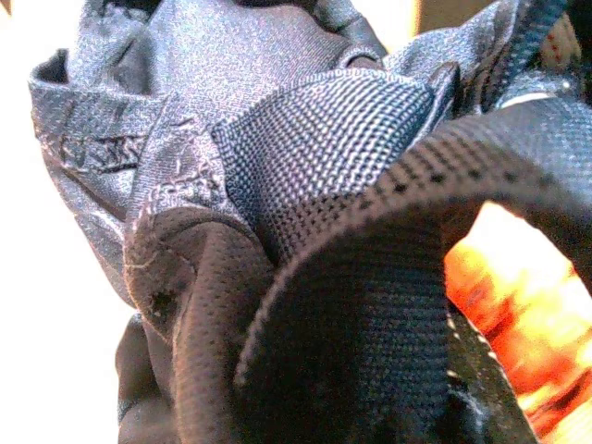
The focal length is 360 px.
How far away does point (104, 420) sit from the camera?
23.3 centimetres
